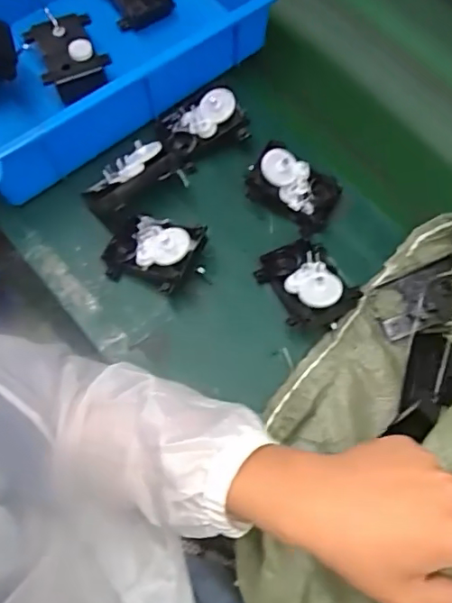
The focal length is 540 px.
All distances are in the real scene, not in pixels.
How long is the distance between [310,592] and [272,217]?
0.37 m

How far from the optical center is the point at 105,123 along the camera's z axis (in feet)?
1.95

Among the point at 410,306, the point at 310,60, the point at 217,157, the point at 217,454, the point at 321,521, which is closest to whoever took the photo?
the point at 321,521

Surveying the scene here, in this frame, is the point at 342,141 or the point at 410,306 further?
the point at 342,141

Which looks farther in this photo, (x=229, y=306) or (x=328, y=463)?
(x=229, y=306)

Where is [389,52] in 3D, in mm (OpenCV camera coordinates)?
(230, -351, 734)

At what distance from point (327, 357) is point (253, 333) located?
79mm

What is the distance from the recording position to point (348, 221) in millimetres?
618

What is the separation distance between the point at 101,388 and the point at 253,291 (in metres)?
0.21

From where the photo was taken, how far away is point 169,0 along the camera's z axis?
0.71 metres

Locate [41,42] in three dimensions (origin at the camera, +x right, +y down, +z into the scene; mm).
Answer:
(-222, -312, 644)

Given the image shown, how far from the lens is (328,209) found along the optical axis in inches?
24.02

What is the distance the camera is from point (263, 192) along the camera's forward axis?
0.59m

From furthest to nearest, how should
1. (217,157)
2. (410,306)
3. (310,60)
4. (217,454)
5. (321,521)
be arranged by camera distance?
(310,60)
(217,157)
(410,306)
(217,454)
(321,521)

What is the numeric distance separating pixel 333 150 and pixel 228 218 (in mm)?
204

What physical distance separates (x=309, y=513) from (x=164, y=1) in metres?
0.66

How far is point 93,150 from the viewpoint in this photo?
61.2 cm

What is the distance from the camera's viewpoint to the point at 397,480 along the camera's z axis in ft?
1.10

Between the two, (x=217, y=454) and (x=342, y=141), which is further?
(x=342, y=141)

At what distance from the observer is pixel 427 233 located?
585 millimetres

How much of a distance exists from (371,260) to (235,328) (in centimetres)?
17.8

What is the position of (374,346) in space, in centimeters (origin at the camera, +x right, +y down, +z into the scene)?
(15.2, 4.6, 55.2)

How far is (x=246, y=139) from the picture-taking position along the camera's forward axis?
0.62m
